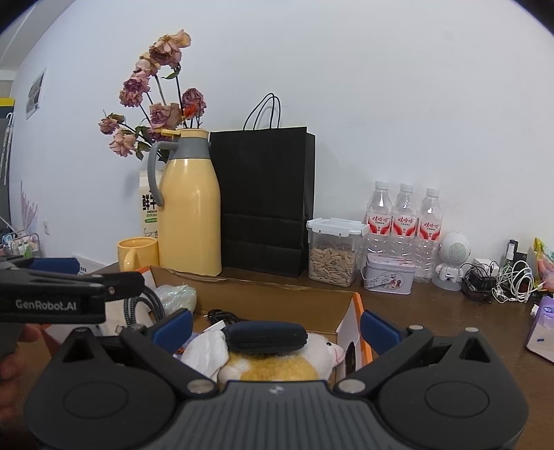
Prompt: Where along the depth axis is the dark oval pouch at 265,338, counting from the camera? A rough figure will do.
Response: 215 mm

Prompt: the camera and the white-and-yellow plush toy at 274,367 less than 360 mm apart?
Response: Yep

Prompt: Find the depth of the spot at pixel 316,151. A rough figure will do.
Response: 611 mm

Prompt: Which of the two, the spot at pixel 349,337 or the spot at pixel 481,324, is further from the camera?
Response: The spot at pixel 481,324

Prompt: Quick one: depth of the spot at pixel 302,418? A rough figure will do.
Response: 46 mm

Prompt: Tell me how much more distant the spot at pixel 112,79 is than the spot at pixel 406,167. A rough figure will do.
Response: 189 mm

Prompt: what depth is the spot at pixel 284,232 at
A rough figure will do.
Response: 564 mm

